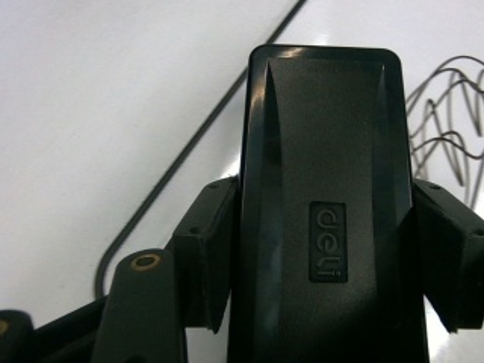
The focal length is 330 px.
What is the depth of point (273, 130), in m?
0.085
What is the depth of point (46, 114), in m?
0.137
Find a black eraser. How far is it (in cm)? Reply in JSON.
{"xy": [327, 204], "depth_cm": 7.8}
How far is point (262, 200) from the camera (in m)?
0.078
